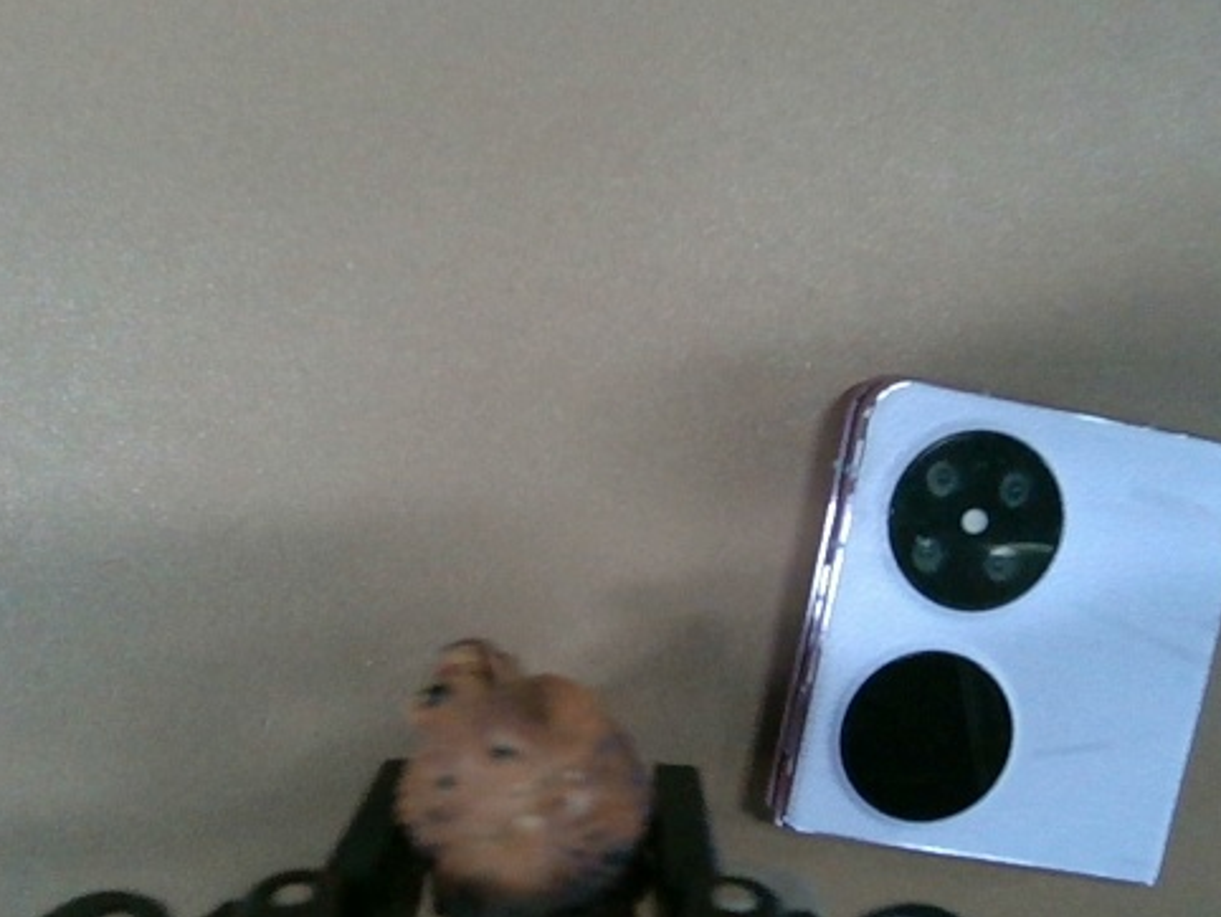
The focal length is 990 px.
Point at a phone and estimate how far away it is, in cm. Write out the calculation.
Pixel: (1024, 571)
Edge pixels: (966, 854), (1056, 410)
Apparent size = sqrt((1056 - 966)^2 + (854 - 410)^2) = 453 px
True size ≈ 8.0 cm
Distance from the camera = focal length * true size / apparent size = 990 * 8.0 / 453 = 17.5 cm
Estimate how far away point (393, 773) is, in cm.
16.0
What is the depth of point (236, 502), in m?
0.179
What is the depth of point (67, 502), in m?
0.178
